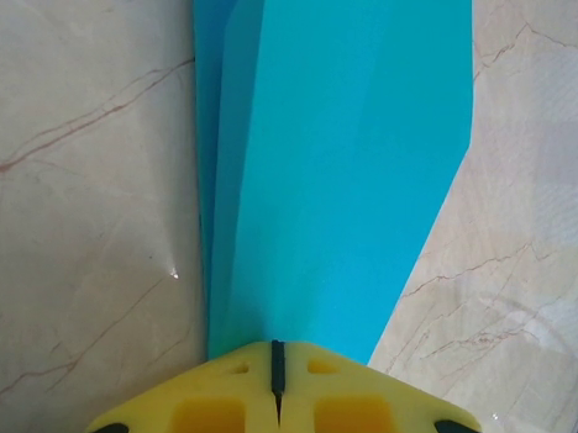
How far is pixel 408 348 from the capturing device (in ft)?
0.456

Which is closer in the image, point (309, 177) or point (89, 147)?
point (89, 147)

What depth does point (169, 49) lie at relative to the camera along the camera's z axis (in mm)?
70

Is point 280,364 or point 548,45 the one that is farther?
point 548,45

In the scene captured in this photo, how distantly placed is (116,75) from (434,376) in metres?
0.132

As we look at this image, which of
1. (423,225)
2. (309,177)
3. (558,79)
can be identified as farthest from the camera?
(558,79)

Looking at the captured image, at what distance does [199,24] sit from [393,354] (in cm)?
10.0

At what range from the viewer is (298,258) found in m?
0.097

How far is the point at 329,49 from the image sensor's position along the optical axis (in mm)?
94

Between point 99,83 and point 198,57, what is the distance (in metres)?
0.016

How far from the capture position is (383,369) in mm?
131

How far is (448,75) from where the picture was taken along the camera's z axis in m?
0.131

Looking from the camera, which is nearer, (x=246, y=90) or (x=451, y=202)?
(x=246, y=90)

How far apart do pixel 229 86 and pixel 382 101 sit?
4.6cm

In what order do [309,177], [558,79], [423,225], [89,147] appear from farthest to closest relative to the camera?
[558,79] > [423,225] > [309,177] > [89,147]

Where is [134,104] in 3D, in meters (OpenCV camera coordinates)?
(-0.022, -0.016, 0.068)

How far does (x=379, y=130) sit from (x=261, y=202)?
0.040m

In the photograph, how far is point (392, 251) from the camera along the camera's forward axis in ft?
0.405

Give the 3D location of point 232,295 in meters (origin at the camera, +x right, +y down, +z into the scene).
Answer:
(-0.010, 0.014, 0.085)

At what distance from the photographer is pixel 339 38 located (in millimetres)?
96

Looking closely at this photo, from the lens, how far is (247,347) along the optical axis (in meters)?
0.089

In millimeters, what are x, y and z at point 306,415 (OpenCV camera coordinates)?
(2, 27, 66)

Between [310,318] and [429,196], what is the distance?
0.171 ft
